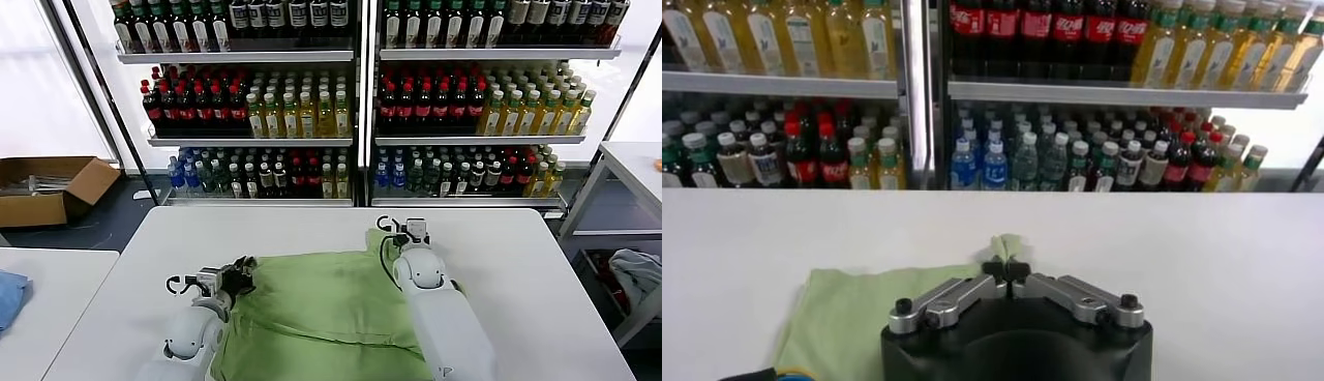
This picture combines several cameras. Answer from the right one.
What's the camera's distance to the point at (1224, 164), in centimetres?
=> 75.0 centimetres
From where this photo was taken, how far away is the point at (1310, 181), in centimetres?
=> 81.6 centimetres
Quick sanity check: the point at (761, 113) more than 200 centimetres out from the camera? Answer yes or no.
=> no
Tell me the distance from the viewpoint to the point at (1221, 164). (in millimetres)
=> 752 millimetres
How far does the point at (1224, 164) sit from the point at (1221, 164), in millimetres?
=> 8 millimetres
